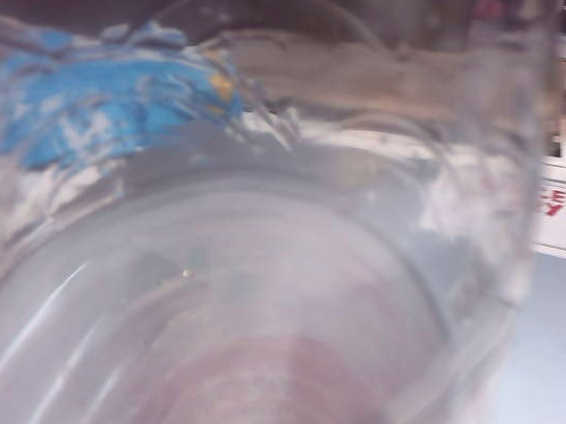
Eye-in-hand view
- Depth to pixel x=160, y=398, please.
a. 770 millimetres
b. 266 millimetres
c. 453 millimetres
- b. 266 millimetres
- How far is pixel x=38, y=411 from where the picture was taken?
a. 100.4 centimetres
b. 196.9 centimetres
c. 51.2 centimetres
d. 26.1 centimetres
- d. 26.1 centimetres
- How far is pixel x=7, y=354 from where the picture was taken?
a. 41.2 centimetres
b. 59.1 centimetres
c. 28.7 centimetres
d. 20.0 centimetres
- c. 28.7 centimetres
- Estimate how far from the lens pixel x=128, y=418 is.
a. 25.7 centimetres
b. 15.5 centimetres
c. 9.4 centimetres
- a. 25.7 centimetres
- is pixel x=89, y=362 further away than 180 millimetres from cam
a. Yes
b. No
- a. Yes
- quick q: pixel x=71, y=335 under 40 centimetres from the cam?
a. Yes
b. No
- a. Yes
